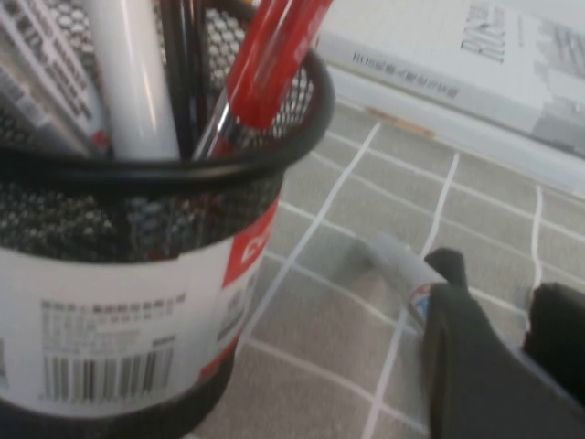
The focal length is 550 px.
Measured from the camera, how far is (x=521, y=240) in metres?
0.269

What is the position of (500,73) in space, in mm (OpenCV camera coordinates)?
(126, -89, 327)

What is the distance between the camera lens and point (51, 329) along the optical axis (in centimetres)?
10.5

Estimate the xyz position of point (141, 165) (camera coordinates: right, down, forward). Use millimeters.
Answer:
(-21, -9, 82)

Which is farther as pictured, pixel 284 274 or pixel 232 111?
pixel 284 274

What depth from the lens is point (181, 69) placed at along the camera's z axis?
5.45 inches

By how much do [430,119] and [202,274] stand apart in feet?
0.811

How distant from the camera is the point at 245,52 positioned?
0.411ft

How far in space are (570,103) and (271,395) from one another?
254mm

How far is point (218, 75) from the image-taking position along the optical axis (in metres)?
0.143

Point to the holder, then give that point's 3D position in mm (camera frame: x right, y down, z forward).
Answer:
(138, 302), at (-28, 14, 104)

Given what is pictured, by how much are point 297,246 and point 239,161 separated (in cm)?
13.7

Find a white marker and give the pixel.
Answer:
(402, 267)

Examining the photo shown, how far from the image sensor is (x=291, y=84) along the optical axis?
5.00 inches

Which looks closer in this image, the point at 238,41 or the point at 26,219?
the point at 26,219

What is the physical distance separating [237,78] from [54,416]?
0.086m

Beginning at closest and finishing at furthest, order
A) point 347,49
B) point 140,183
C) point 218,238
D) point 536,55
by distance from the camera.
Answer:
point 140,183
point 218,238
point 347,49
point 536,55

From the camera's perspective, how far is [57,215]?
0.286ft

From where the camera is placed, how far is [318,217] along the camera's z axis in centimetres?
24.3
